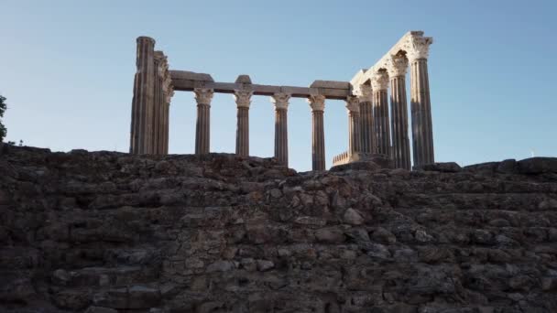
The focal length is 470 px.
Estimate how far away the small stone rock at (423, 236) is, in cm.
782.4
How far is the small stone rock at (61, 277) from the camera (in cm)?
642.6
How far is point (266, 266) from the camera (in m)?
6.965
